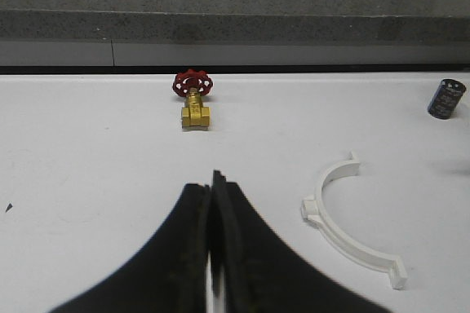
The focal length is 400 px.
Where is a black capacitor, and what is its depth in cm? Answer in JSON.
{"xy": [450, 90], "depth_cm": 50.8}
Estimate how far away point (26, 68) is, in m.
0.571
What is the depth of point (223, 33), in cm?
53.7
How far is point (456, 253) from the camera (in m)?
0.375
